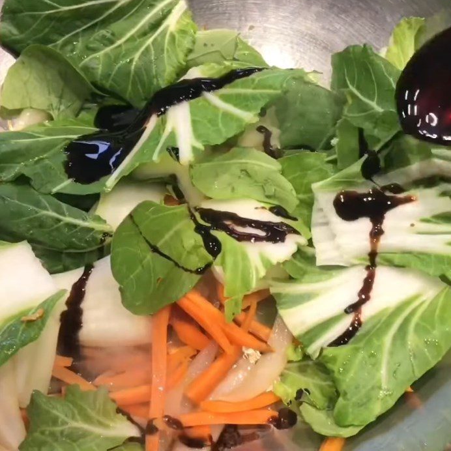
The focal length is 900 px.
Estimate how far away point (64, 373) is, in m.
0.411
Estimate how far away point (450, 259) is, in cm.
40.0
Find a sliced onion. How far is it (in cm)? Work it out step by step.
Pixel: (257, 371)
Edges: (226, 401), (290, 334)
Span in the image = √((290 - 226)² + (401 - 334)²) = 93 px
Physical span ≈ 4.3 cm
Depth = focal length · physical span / span in the image = 900 · 4.3 / 93 = 41.6 cm
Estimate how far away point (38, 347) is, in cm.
40.1
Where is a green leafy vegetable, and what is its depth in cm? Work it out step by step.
Pixel: (335, 294)
Edges: (277, 307), (439, 281)
Span in the image = √((439 - 277)² + (307 - 281)²) = 164 px
Physical span ≈ 7.4 cm
Depth = focal length · physical span / span in the image = 900 · 7.4 / 164 = 40.6 cm
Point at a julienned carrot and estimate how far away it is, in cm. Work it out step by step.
Pixel: (227, 417)
Edges: (180, 420), (276, 414)
Span in the image = √((276 - 180)² + (420 - 414)²) = 96 px
Physical span ≈ 4.3 cm
Depth = focal length · physical span / span in the image = 900 · 4.3 / 96 = 40.3 cm
